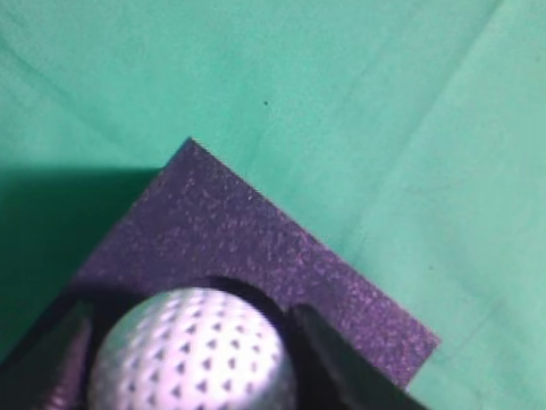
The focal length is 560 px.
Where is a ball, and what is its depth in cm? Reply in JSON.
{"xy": [192, 381], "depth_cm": 8.8}
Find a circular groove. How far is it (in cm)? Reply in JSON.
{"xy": [244, 286], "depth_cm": 13.9}
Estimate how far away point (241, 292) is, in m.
0.138
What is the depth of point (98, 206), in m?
0.227
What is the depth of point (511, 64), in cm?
23.0
